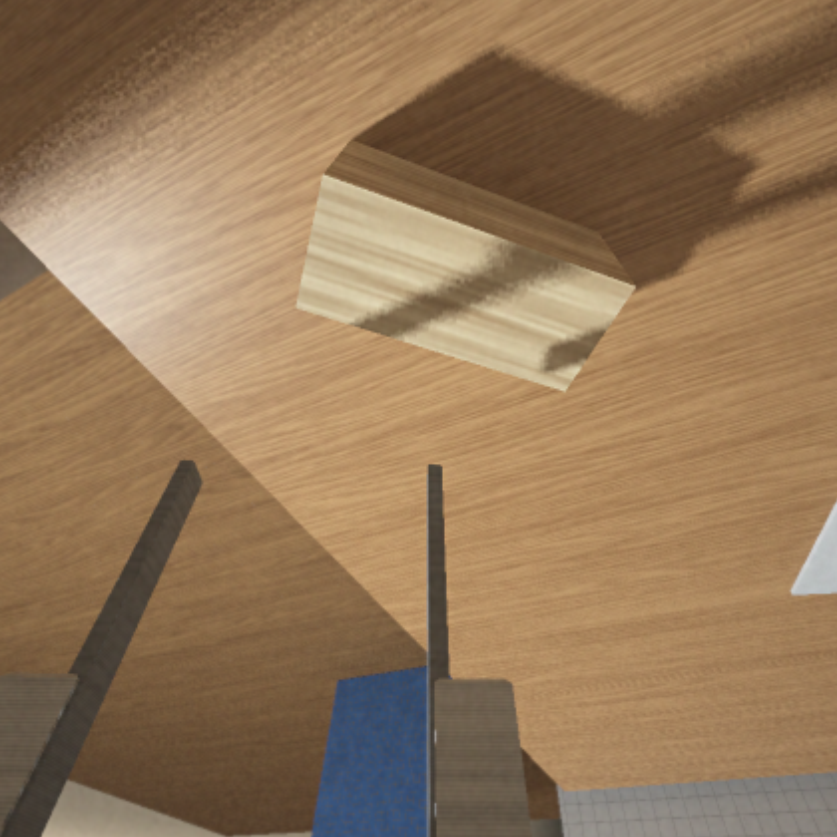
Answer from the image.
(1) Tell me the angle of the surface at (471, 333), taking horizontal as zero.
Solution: 0 deg
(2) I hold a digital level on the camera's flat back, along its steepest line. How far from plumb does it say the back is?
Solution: 48 deg
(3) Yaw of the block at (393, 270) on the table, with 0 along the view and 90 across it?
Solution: 75 deg
